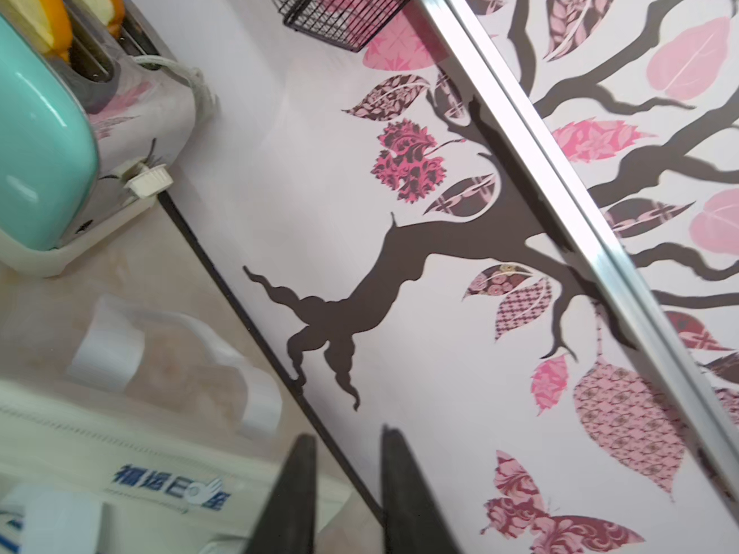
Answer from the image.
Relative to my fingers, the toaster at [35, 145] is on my left.
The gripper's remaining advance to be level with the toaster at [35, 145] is 22.2 centimetres.
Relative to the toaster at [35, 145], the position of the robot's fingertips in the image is lower.
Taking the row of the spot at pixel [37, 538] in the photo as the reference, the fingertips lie above it.
